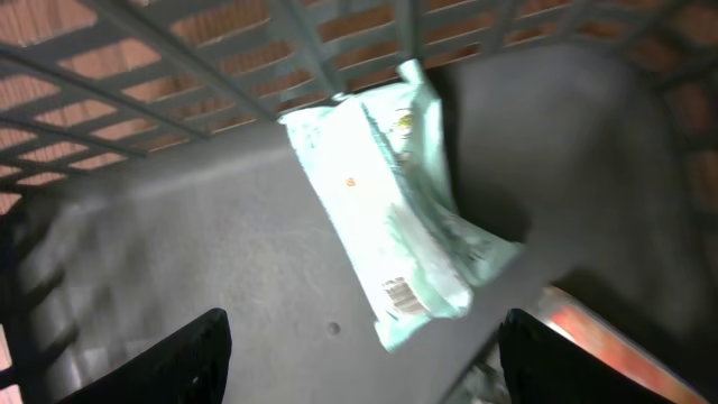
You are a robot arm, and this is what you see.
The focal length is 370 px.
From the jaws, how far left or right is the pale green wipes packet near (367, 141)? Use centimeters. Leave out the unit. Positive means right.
0.3
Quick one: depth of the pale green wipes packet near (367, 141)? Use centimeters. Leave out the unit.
15.8
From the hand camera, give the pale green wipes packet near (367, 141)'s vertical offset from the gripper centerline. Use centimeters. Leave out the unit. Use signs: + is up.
2.6
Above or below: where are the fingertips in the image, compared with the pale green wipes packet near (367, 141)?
below
